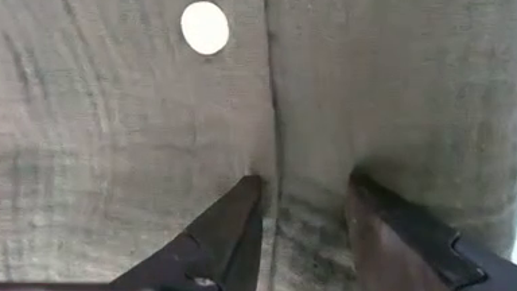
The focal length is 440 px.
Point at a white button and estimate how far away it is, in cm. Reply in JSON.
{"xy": [205, 27], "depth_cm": 11.3}
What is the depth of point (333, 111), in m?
0.106
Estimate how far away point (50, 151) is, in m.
0.148
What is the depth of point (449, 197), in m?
0.100
